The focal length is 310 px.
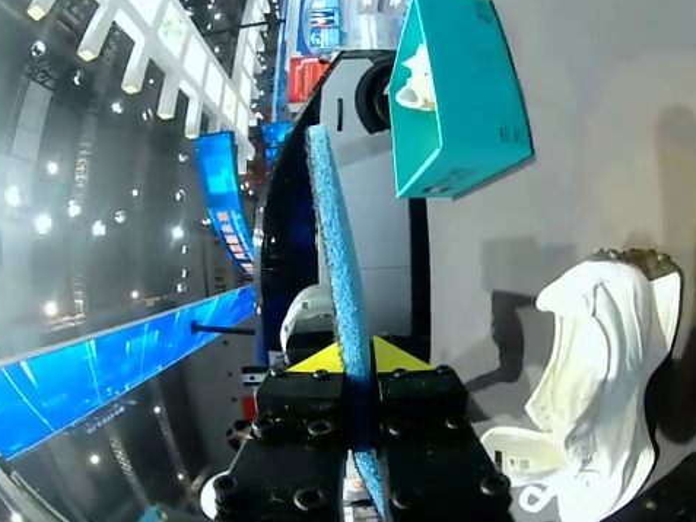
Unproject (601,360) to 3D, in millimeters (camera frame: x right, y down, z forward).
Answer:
(173, 76, 152)

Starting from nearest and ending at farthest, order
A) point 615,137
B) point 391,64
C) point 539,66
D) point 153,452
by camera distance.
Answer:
point 615,137, point 539,66, point 391,64, point 153,452

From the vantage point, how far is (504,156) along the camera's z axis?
0.365 metres

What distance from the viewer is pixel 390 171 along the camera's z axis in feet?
8.794

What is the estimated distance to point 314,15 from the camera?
533.5 cm

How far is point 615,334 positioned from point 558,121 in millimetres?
267

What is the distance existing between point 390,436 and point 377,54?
3379mm

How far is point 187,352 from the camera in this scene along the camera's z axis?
5851mm

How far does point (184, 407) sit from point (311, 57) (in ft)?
27.446

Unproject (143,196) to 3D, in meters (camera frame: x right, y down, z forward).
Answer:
(-3.903, -1.119, 4.862)

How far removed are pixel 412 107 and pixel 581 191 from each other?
18.12 inches

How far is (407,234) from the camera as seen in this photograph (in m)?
2.721

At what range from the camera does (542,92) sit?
0.973 feet

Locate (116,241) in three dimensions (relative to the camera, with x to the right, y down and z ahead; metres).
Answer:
(-4.096, -0.221, 4.331)

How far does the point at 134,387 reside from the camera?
15.106 feet

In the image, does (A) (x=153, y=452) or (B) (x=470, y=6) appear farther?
(A) (x=153, y=452)

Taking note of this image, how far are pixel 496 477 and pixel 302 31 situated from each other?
7.539m

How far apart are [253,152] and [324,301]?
689.8cm

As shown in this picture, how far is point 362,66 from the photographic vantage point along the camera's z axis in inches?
103.14

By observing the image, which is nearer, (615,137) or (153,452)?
(615,137)

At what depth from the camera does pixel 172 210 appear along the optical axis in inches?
222.15

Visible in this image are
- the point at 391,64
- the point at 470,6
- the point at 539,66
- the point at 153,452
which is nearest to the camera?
the point at 539,66
